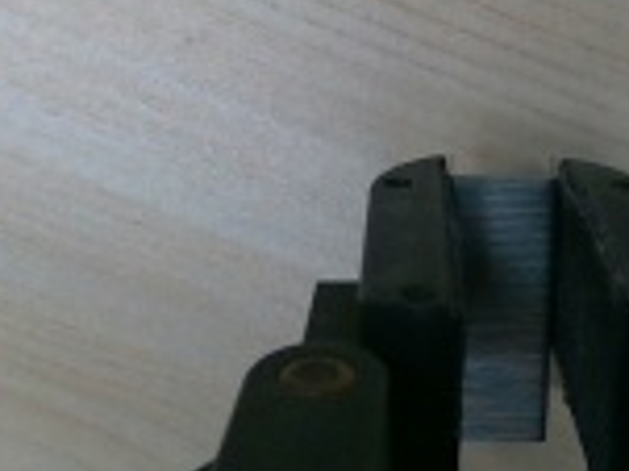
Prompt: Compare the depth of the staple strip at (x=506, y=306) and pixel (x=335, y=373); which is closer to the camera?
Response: Should be pixel (x=335, y=373).

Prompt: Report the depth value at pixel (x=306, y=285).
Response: About 4.9 in.

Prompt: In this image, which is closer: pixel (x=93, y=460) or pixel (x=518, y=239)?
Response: It's pixel (x=518, y=239).

